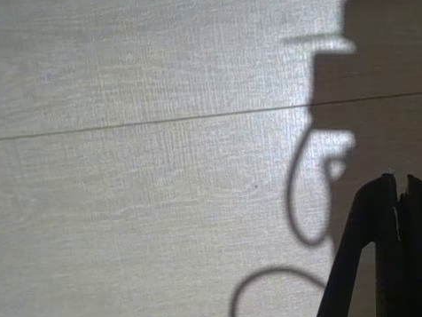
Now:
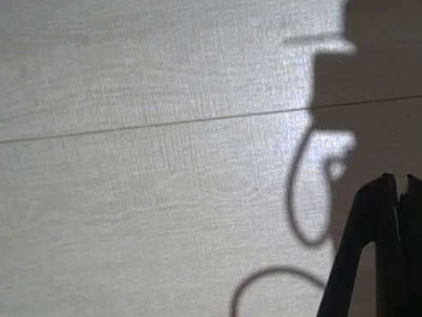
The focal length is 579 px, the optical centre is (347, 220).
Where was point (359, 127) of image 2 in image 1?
[358, 125]
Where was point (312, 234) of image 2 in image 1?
[311, 232]
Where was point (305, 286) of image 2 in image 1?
[304, 284]
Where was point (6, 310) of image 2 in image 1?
[5, 307]
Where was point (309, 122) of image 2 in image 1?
[309, 119]
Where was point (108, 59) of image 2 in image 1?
[107, 56]
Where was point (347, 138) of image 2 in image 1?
[347, 136]
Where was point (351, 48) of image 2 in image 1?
[350, 46]
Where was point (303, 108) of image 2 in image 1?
[303, 105]
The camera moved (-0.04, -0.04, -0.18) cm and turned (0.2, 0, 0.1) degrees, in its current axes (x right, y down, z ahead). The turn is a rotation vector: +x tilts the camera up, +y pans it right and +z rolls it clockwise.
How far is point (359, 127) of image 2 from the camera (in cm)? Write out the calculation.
In image 1: (358, 125)
Lens distortion: small
Without the rotation = (358, 125) rotated by (-0.2, 0, -0.1) degrees = (358, 127)
Shift in x = 358 − 359 = -1 px, too small to triangulate
Depth ≈ 47.1 cm
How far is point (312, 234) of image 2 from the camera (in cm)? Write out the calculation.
In image 1: (311, 232)
Lens distortion: small
Without the rotation = (311, 232) rotated by (-0.2, 0, -0.1) degrees = (311, 234)
Shift in x = 311 − 312 = -1 px, too small to triangulate
Depth ≈ 49.7 cm
